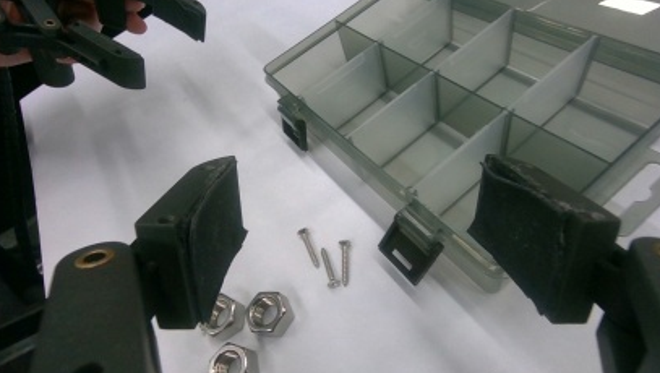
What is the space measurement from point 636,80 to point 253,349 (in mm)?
234

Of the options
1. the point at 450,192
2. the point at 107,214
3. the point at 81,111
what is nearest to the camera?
the point at 450,192

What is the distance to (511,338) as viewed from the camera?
0.148m

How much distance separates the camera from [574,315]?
73 millimetres

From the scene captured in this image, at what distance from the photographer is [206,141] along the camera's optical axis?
285mm

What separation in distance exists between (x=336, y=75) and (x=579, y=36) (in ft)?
0.433

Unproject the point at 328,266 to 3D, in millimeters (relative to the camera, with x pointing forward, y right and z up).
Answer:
(189, -1, -43)

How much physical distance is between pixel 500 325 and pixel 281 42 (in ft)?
0.960

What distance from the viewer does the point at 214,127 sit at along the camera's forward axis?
291 mm

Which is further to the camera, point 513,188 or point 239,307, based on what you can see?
point 239,307

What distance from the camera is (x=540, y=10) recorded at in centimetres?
25.2

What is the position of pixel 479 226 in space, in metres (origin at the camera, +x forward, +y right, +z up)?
(0.099, 0.042, -0.011)

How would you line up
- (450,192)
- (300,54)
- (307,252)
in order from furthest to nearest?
1. (300,54)
2. (307,252)
3. (450,192)

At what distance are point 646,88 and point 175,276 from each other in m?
0.222

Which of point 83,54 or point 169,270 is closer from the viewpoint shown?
point 169,270

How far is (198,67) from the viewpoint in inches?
13.97

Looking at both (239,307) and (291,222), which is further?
(291,222)

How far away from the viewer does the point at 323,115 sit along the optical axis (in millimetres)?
230

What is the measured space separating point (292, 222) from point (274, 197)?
0.084 feet

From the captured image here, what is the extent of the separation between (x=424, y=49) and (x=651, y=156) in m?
0.152

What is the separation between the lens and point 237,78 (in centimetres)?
32.2

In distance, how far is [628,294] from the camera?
2.44 inches

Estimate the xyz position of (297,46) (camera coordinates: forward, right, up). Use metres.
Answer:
(0.245, -0.022, 0.098)
